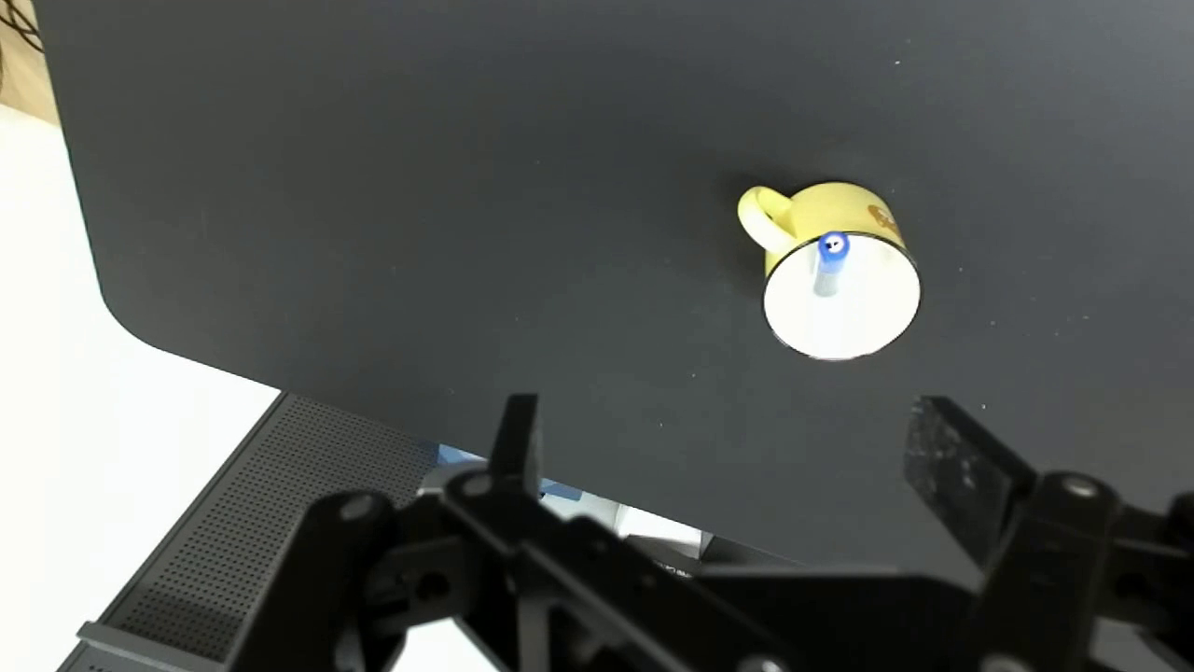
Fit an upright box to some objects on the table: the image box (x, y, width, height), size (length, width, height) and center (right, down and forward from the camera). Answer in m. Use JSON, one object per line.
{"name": "yellow enamel mug", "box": [738, 182, 184, 178], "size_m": [0.110, 0.089, 0.106], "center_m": [0.151, -0.054, 0.443]}

